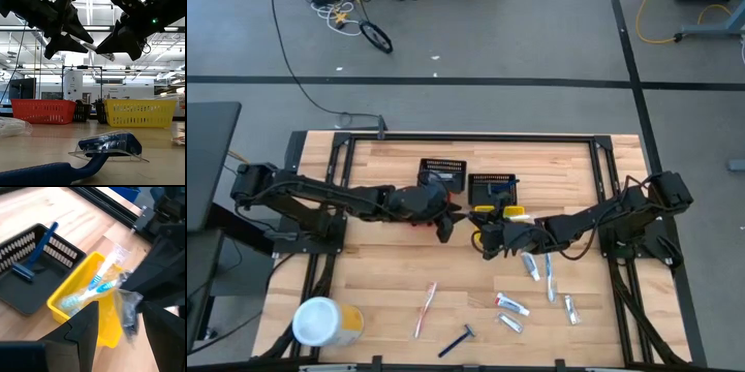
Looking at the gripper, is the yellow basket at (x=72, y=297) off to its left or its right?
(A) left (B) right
A
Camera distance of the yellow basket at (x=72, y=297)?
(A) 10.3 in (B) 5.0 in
A
